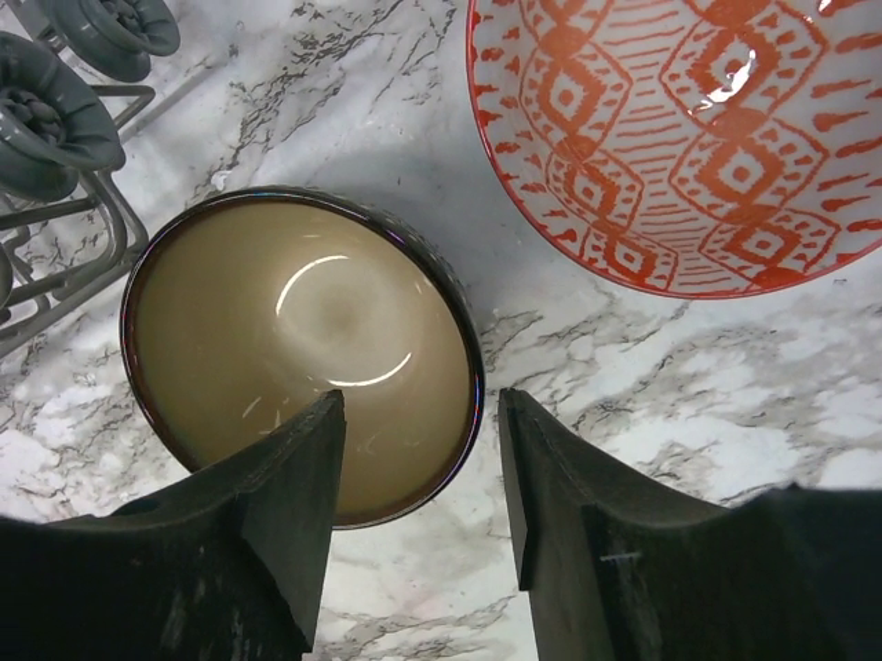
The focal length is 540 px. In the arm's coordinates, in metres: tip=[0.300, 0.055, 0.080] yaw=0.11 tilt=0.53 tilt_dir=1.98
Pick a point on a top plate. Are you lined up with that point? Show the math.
Top plate: pixel (686, 143)
Where the gripper would land: (441, 365)
Gap right in the image ~ 0.072 m
Gap up in the image ~ 0.067 m
Image right, in the arm's axes = (cos(yaw), sin(yaw)) = (cos(0.11), sin(0.11)) = (0.994, 0.110)
Image up, in the arm's axes = (-sin(yaw), cos(yaw)) = (-0.110, 0.994)
Move = gap right * image right + gap up * image up = 0.072 * (0.994, 0.110) + 0.067 * (-0.110, 0.994) = (0.064, 0.075) m
Target = tip + move = (0.300, 0.055) + (0.064, 0.075) = (0.364, 0.130) m
Distance to move = sqrt(0.064**2 + 0.075**2) = 0.099 m
Lined up (within 0.02 m)? 0.099 >= 0.02, so no
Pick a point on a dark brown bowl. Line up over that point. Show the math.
Dark brown bowl: pixel (381, 223)
Where the gripper would land: (441, 365)
Gap right in the image ~ -0.011 m
Gap up in the image ~ 0.048 m
Image right, in the arm's axes = (cos(yaw), sin(yaw)) = (cos(0.11), sin(0.11)) = (0.994, 0.110)
Image up, in the arm's axes = (-sin(yaw), cos(yaw)) = (-0.110, 0.994)
Move = gap right * image right + gap up * image up = -0.011 * (0.994, 0.110) + 0.048 * (-0.110, 0.994) = (-0.016, 0.047) m
Target = tip + move = (0.300, 0.055) + (-0.016, 0.047) = (0.284, 0.102) m
Distance to move = sqrt((-0.016)**2 + 0.047**2) = 0.050 m
Already lined up (within 0.02 m)? 0.050 >= 0.02, so no
